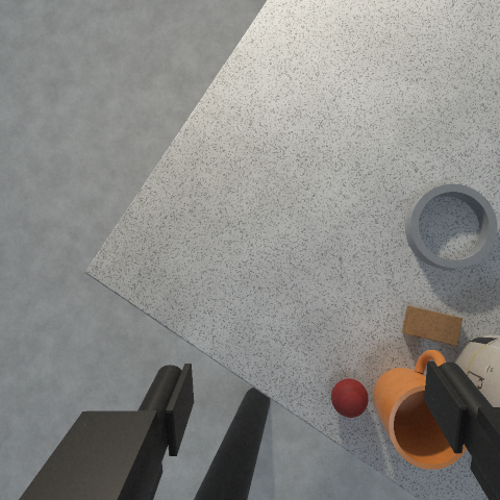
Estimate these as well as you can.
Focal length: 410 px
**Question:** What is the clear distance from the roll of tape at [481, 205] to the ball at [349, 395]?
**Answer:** 15.3 cm.

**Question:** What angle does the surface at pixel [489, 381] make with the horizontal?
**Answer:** 89 deg.

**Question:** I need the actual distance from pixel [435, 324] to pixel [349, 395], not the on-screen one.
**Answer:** 12.3 cm.

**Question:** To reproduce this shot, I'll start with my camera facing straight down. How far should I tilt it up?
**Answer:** 8 deg.

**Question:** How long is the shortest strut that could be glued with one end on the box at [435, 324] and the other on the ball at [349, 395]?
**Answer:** 7.2 cm.

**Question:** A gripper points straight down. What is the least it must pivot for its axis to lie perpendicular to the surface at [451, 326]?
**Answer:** 0 deg.

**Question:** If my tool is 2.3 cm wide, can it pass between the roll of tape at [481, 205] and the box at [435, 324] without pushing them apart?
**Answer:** Yes.

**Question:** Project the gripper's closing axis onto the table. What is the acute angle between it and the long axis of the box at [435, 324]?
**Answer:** 13 deg.

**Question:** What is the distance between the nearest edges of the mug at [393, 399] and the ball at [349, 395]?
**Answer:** 0.8 cm.

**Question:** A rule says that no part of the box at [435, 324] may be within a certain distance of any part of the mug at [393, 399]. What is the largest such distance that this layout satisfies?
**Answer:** 1.8 cm.

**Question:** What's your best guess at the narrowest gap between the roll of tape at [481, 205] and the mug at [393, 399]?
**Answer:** 9.1 cm.

